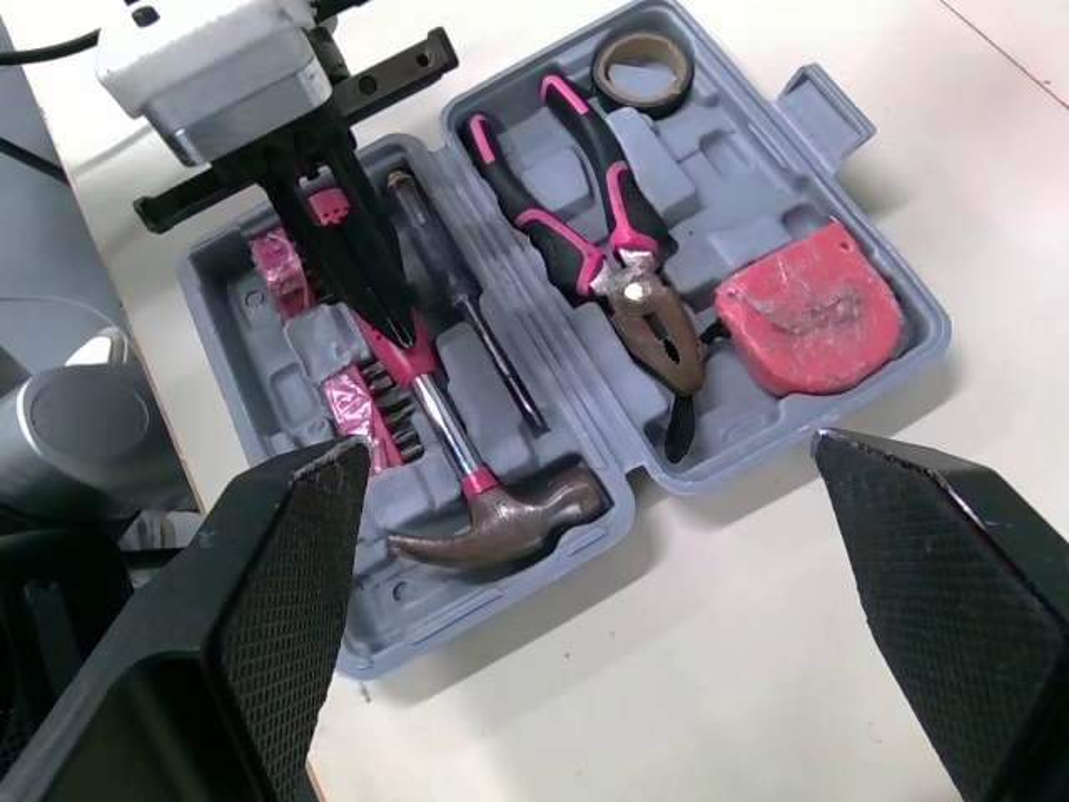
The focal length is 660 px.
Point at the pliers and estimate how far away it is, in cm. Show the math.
Pixel: (647, 309)
Edges: (565, 293), (667, 232)
Size in the image = √((667 - 565)² + (293 - 232)²) = 119 px
Physical size ≈ 4.7 cm
Distance from the camera = focal length · physical size / size in the image = 660 · 4.7 / 119 = 26.1 cm
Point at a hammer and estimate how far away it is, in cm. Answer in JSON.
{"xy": [510, 530], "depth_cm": 23.0}
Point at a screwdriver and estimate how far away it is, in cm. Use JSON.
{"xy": [440, 254], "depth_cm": 27.5}
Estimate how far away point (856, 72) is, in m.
0.290
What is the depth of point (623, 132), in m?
0.278
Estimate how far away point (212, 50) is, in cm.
14.3
